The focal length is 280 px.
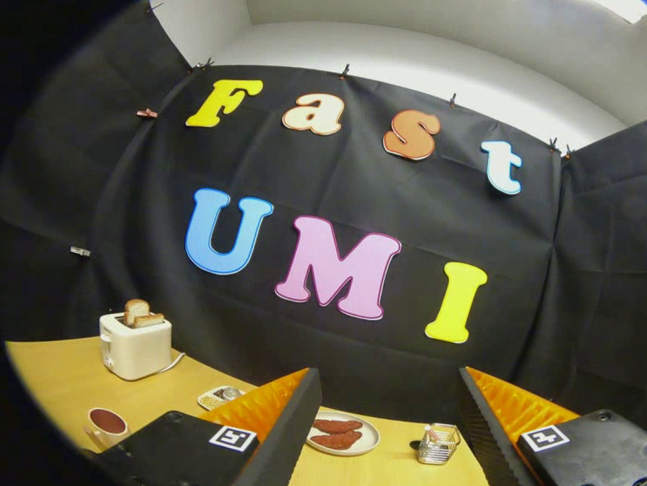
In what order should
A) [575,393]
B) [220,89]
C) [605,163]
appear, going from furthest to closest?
[220,89]
[605,163]
[575,393]

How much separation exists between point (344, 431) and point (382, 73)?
154.1 cm

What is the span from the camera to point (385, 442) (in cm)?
51.9

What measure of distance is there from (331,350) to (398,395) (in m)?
0.286

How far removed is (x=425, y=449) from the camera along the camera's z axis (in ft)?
1.373

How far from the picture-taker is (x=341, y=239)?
857 millimetres

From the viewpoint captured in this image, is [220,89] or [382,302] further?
[220,89]

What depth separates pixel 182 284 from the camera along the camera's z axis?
905mm

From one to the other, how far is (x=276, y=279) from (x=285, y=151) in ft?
1.660

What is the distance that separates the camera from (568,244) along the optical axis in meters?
0.711

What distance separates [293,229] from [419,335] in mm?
552

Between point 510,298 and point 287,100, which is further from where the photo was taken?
point 287,100

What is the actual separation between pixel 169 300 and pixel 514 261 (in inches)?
49.31

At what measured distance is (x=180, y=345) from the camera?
2.855ft

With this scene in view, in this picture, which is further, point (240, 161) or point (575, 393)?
point (240, 161)

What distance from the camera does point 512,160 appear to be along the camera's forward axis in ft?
2.804

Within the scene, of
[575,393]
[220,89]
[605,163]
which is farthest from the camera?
[220,89]

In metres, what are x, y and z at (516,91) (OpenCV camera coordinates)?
(0.922, -0.962, 0.980)

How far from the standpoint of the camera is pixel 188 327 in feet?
2.877

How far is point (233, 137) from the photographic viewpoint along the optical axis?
98.2 centimetres

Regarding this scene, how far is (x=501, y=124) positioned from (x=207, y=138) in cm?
122.1

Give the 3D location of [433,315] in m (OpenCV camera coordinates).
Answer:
(0.333, 0.259, 0.783)

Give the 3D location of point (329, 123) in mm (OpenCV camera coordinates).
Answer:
(-3, -507, 946)
